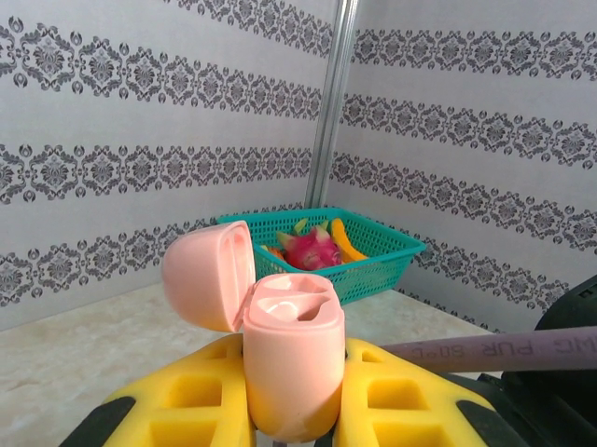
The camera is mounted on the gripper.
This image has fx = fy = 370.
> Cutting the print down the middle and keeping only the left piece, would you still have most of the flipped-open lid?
yes
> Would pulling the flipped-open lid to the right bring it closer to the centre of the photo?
yes
